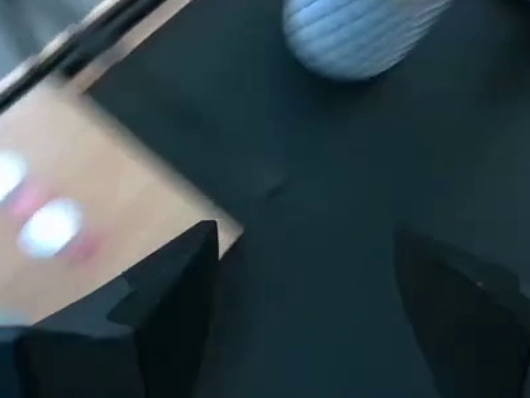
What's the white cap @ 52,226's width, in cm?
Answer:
Looks like 3.1 cm.
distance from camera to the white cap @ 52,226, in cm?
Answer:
It's about 29.9 cm away.
